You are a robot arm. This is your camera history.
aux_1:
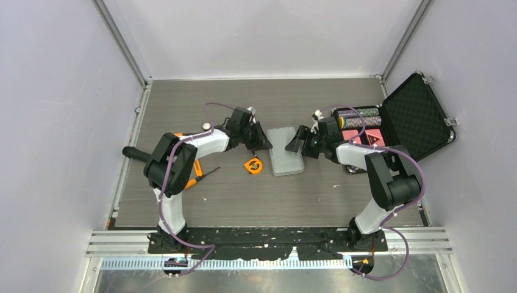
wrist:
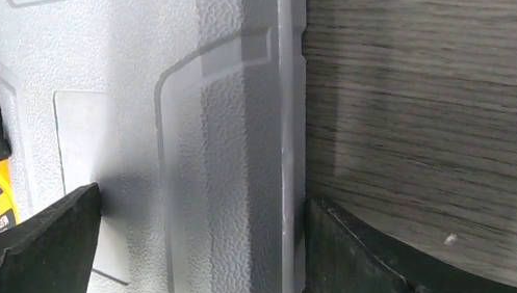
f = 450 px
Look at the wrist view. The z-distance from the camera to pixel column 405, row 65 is 134 mm.
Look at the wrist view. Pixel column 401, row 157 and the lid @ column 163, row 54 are 77 mm apart.
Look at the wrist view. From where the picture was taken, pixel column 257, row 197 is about 118 mm away.
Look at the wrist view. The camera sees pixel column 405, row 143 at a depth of 138 mm.
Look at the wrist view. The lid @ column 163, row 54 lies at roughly 117 mm from the camera.
